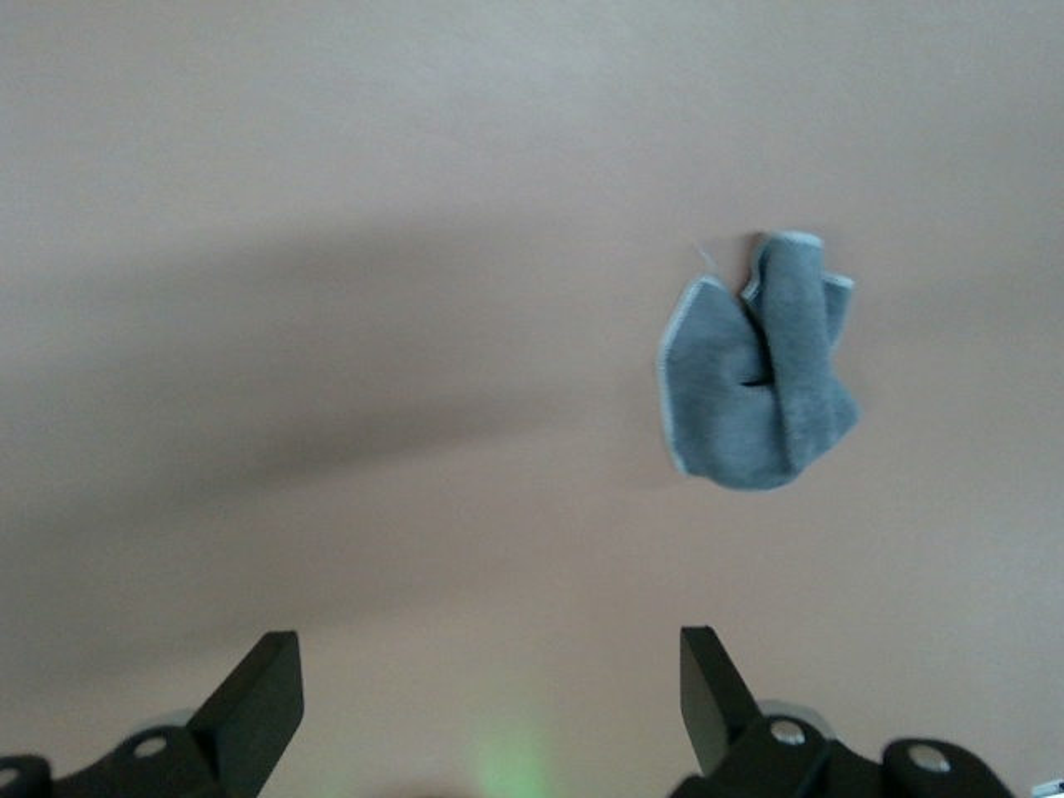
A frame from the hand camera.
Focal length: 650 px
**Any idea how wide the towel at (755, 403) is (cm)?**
10.8cm

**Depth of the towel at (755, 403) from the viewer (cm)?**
42.6cm

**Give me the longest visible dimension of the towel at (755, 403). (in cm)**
16.3cm

